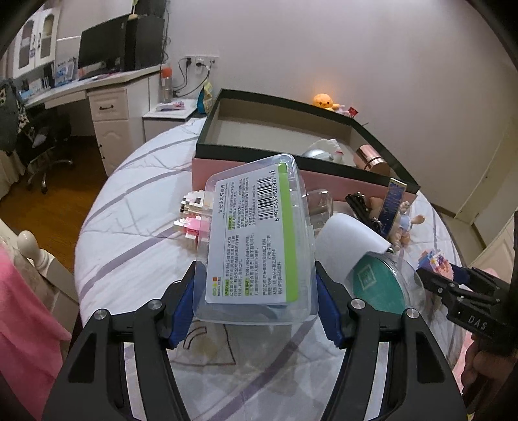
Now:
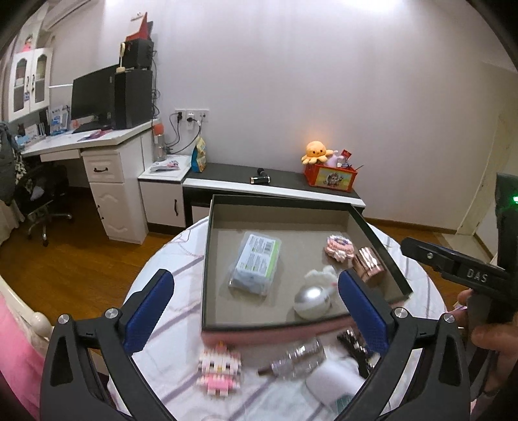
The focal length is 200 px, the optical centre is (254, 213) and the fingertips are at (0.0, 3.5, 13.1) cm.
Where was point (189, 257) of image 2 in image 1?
[191, 134]
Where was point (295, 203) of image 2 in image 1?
[297, 106]
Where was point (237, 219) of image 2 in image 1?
[241, 116]
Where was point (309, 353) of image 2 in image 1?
[315, 208]
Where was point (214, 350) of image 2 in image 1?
[203, 189]
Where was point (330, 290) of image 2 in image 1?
[334, 155]
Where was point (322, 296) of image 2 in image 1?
[326, 154]
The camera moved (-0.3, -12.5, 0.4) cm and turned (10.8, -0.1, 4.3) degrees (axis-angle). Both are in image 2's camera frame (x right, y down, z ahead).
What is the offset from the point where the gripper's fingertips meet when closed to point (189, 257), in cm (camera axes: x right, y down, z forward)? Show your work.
Same point in image 1: (191, 134)
Lens distortion: too large to triangulate
Depth ≈ 28.9 cm
Right of the camera ≈ -9.9 cm
Down from the camera ≈ 6.8 cm
From the fingertips = (right, down, depth) - fingertips = (-9.9, 6.8, 28.9) - (0.0, 3.5, 13.1) = (-9.9, 3.3, 15.8) cm
Between the fingers? no
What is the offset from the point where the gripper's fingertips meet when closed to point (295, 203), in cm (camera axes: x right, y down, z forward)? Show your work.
Same point in image 1: (297, 106)
Lens distortion: too large to triangulate
Depth ≈ 36.4 cm
Right of the camera = (x - centre x) × depth / focal length = (295 - 254) × 36.4 / 200 = 7.5 cm
Down from the camera = (y - centre y) × depth / focal length = (203 - 213) × 36.4 / 200 = -1.8 cm
From the fingertips = (right, down, depth) - fingertips = (7.5, -1.8, 36.4) - (0.0, 3.5, 13.1) = (7.5, -5.3, 23.3) cm
Between the fingers? no
